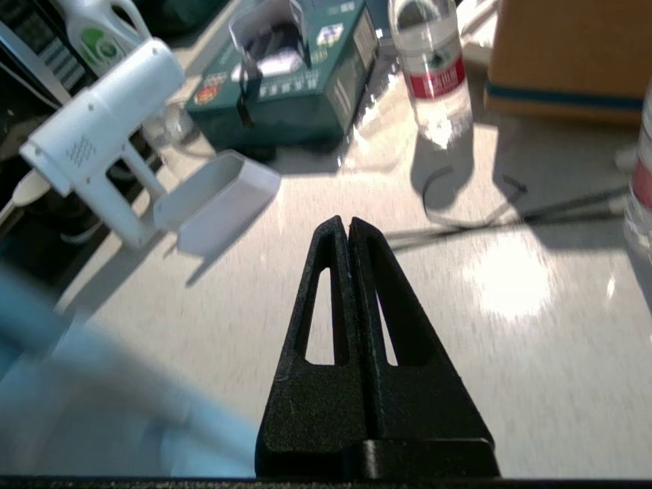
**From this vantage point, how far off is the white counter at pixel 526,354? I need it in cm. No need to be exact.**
35 cm.

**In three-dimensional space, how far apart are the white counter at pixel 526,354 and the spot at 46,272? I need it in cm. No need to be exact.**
66 cm.

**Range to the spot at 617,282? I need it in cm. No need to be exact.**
36 cm.

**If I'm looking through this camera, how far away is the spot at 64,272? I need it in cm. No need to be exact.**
63 cm.

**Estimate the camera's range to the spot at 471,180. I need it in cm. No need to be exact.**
47 cm.

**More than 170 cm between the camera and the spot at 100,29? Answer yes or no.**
No.

